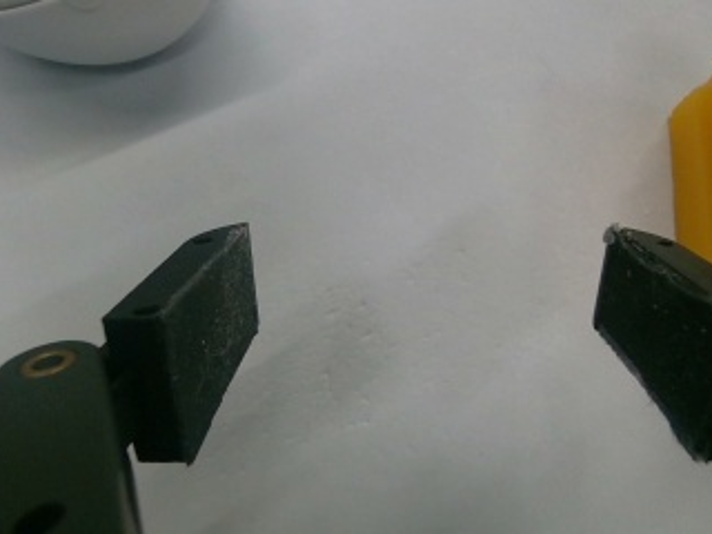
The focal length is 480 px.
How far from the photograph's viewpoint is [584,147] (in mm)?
173

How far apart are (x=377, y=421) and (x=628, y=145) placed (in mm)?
138

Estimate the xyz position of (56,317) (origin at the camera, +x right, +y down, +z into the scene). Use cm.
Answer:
(-8.5, 1.4, 14.5)

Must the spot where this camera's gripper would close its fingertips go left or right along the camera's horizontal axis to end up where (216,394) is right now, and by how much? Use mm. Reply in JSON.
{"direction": "left", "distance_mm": 39}

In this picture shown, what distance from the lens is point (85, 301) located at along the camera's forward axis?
0.147m

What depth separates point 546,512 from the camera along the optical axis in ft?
0.415

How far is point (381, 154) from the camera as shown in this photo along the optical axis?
0.556ft

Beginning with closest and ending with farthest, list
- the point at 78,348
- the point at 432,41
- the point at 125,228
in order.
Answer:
1. the point at 78,348
2. the point at 125,228
3. the point at 432,41

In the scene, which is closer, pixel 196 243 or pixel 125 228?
pixel 196 243

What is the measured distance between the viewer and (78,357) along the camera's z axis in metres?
0.073

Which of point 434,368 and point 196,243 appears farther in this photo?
point 434,368

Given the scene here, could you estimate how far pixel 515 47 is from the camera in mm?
191

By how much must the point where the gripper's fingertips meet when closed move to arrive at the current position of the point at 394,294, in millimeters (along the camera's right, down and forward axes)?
(-1, 13, 43)

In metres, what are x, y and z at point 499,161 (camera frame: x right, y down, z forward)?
(0.052, -0.038, 0.170)

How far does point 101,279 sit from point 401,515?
110mm

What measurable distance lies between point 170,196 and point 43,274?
0.042 meters

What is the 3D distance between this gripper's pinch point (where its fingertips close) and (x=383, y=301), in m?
0.045

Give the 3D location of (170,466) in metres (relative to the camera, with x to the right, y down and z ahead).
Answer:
(-0.048, 0.052, 0.131)

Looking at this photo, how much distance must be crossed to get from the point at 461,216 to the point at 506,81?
65mm

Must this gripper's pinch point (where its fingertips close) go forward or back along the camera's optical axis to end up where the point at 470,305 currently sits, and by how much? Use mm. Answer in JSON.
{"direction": "forward", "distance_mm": 42}

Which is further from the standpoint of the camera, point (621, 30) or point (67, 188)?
point (621, 30)

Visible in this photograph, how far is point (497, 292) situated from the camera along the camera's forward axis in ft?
0.494

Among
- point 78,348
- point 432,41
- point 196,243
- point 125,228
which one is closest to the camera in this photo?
point 78,348

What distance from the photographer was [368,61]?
0.185 metres

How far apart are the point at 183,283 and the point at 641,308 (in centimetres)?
8.2

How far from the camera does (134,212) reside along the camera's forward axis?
15.8 cm

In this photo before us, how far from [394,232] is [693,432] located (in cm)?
10.1
